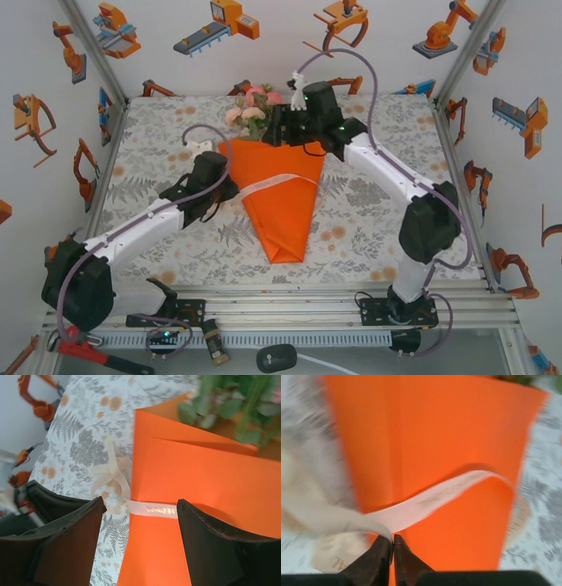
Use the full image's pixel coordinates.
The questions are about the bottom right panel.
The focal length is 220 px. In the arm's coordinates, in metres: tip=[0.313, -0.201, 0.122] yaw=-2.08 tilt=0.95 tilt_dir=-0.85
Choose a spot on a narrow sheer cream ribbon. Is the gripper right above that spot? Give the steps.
Narrow sheer cream ribbon: pixel (436, 501)
Spot straight below the gripper: (351, 527)
Gap right in the image ≈ 0.077 m
Gap up in the image ≈ 0.028 m
Image right, in the arm's axes = (cos(yaw), sin(yaw)) = (cos(-2.08), sin(-2.08)) = (-0.487, -0.873)
Image up, in the arm's axes = (-sin(yaw), cos(yaw)) = (0.873, -0.487)
Move = gap right × image right + gap up × image up = 0.077 × (-0.487, -0.873) + 0.028 × (0.873, -0.487) = (-0.013, -0.081) m
Target = tip + move = (0.313, -0.201) + (-0.013, -0.081) = (0.300, -0.282) m
Distance to move = √((-0.013)² + (-0.081)²) = 0.082 m
Lined up (within 0.02 m)? 0.082 ≥ 0.02, so no
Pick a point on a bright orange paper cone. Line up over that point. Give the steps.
Bright orange paper cone: pixel (436, 442)
Spot straight below the gripper: (351, 527)
Gap right in the image ≈ 0.070 m
Gap up in the image ≈ 0.086 m
Image right, in the arm's axes = (cos(yaw), sin(yaw)) = (cos(-2.08), sin(-2.08)) = (-0.487, -0.873)
Image up, in the arm's axes = (-sin(yaw), cos(yaw)) = (0.873, -0.487)
Move = gap right × image right + gap up × image up = 0.070 × (-0.487, -0.873) + 0.086 × (0.873, -0.487) = (0.041, -0.103) m
Target = tip + move = (0.313, -0.201) + (0.041, -0.103) = (0.354, -0.304) m
Distance to move = √(0.041² + (-0.103)²) = 0.111 m
Lined up already (within 0.02 m)? 0.111 ≥ 0.02, so no
